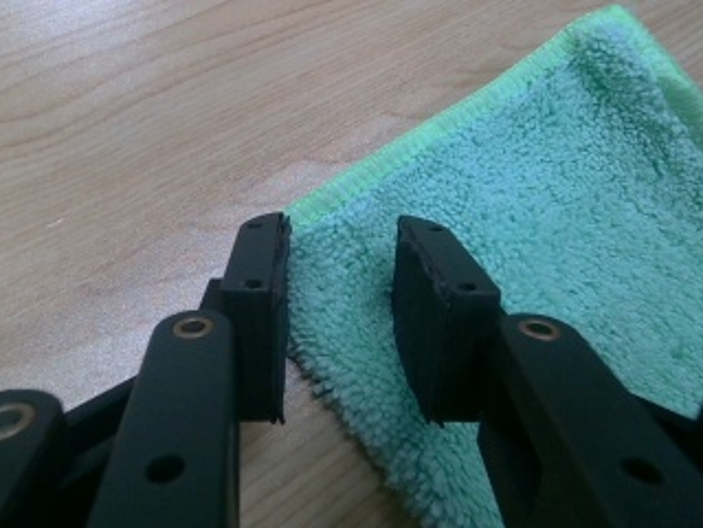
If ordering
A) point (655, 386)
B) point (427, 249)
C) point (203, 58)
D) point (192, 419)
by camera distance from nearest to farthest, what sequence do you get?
point (192, 419)
point (427, 249)
point (655, 386)
point (203, 58)

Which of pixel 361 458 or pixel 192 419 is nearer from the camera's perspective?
pixel 192 419

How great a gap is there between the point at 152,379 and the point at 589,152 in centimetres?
12.6

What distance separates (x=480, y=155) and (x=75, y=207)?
0.101 metres

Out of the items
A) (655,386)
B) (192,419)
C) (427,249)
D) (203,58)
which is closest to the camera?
(192,419)

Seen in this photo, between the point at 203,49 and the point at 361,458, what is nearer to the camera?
the point at 361,458

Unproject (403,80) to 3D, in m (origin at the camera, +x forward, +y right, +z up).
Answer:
(0.146, 0.015, 0.056)

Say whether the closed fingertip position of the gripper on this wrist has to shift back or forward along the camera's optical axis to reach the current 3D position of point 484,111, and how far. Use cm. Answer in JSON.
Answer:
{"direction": "forward", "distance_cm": 2.4}

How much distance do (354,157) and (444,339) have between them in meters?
0.069

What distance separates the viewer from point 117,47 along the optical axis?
0.127 metres

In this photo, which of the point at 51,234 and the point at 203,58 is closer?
the point at 51,234

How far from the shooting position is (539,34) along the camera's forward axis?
0.552ft

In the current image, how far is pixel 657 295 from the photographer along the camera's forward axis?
11.9 centimetres

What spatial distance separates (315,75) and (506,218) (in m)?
0.068

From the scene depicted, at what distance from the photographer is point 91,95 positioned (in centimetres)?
11.9

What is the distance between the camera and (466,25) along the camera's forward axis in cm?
16.2

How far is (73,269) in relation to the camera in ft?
0.335

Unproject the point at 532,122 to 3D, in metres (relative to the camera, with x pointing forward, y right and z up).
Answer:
(0.135, 0.049, 0.039)

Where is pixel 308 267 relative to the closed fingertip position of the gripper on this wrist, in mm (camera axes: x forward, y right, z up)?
(-6, -4, -5)

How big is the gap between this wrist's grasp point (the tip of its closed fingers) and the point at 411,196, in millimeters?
23

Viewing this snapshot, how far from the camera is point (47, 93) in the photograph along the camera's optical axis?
0.116 metres

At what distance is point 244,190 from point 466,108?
0.063 meters

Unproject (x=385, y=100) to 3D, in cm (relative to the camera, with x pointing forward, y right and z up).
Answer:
(14.2, 1.0, 4.8)

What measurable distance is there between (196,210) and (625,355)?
0.104m

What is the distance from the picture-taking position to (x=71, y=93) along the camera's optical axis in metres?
0.118

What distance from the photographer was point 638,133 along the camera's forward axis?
0.141m

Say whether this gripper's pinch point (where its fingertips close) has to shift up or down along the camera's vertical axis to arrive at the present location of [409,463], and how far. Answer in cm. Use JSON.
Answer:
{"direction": "down", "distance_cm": 4.2}
